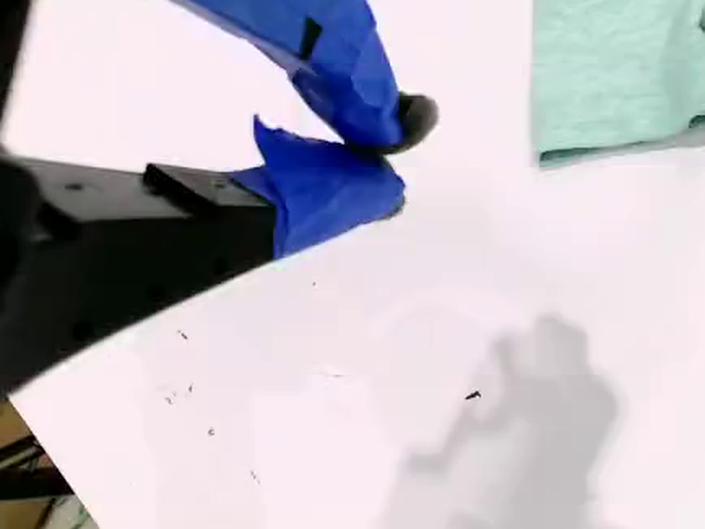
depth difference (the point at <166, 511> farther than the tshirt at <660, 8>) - 128 mm
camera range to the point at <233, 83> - 237 mm
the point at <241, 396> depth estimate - 243 mm
